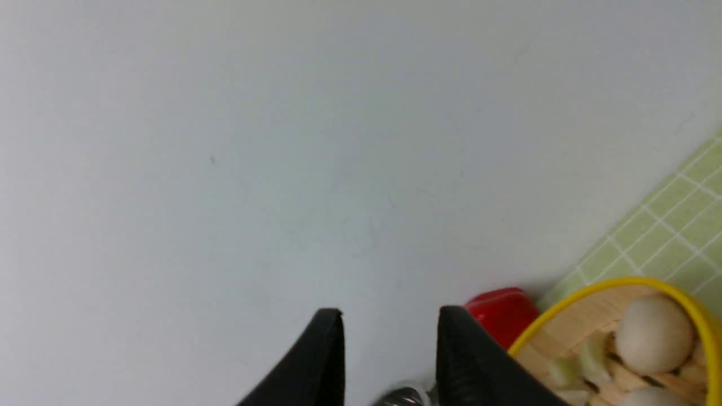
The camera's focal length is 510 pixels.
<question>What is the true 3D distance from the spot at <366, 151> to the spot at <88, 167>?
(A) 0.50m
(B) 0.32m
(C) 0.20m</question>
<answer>(B)</answer>
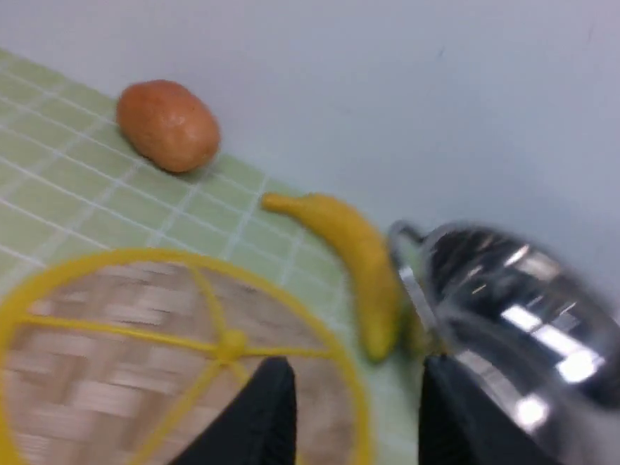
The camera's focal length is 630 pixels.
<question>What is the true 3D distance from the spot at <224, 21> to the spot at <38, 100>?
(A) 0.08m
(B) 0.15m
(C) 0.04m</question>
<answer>(B)</answer>
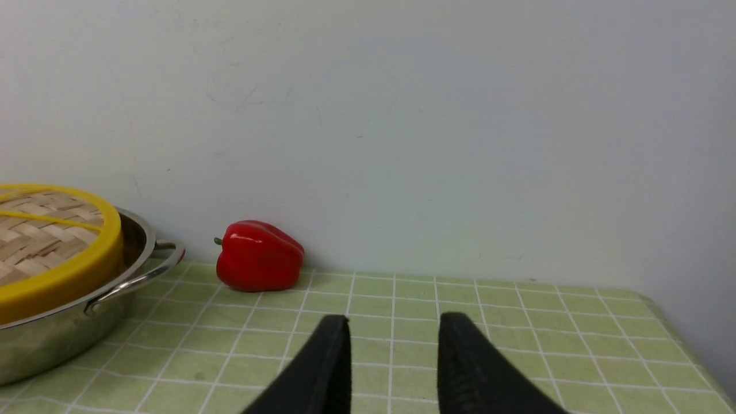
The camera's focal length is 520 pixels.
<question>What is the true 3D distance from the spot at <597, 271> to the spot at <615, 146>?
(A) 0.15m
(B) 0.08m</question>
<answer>(A)</answer>
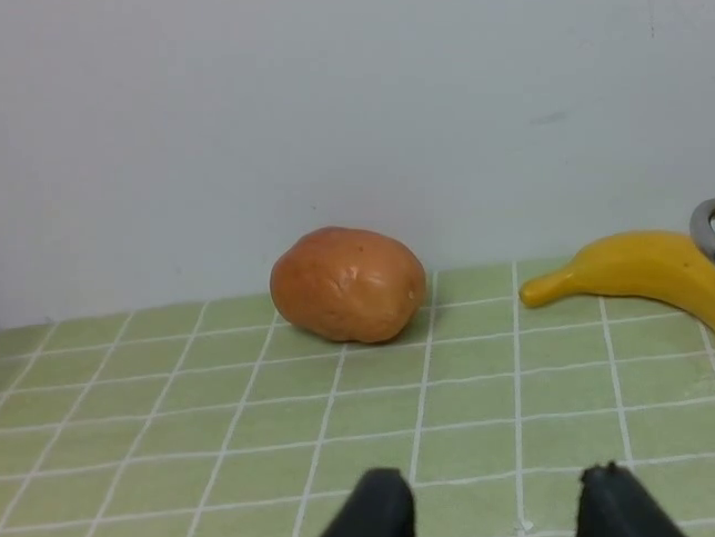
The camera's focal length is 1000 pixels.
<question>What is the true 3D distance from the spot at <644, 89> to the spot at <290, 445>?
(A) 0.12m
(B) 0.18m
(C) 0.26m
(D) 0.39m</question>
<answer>(C)</answer>
